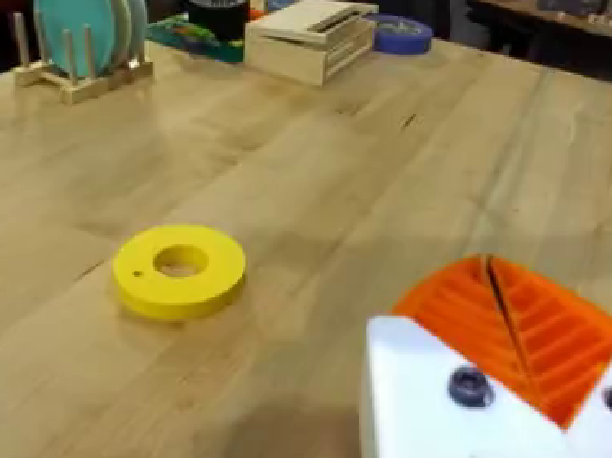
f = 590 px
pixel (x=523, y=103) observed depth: 76 cm.
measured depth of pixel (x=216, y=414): 33 cm.
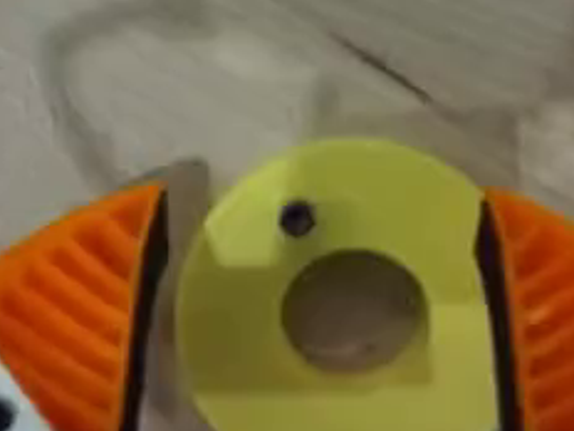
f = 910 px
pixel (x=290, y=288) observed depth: 24 cm.
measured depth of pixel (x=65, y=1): 23 cm.
